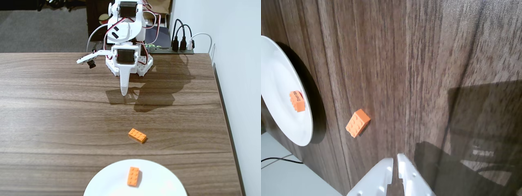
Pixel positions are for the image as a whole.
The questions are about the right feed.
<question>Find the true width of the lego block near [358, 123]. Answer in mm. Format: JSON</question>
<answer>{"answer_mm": 19}</answer>
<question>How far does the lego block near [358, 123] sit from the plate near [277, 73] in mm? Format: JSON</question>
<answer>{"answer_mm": 219}</answer>
